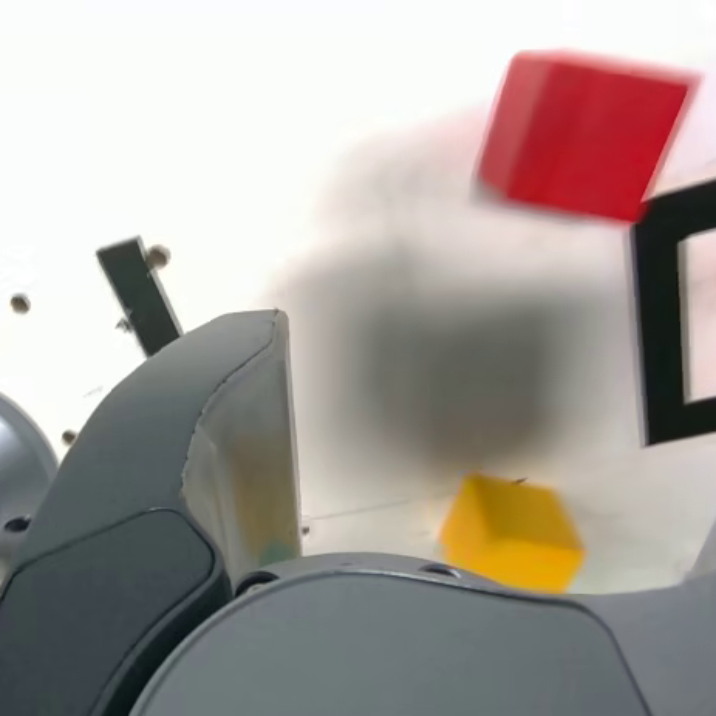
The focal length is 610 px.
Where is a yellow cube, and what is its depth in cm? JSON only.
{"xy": [509, 534], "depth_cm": 23.4}
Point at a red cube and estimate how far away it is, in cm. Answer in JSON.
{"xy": [583, 136], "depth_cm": 16.4}
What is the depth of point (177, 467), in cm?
7.9
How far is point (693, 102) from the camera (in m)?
0.19
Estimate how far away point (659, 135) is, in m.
0.16
